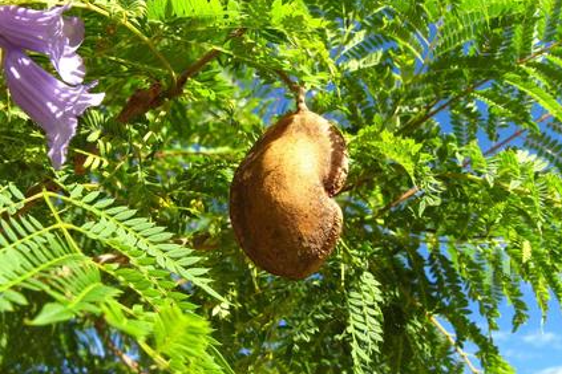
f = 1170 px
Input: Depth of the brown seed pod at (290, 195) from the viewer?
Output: 39.5 cm or so.
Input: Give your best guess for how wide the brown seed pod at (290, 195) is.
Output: It measures about 3.8 cm.
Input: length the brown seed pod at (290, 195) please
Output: It's about 5.8 cm long.
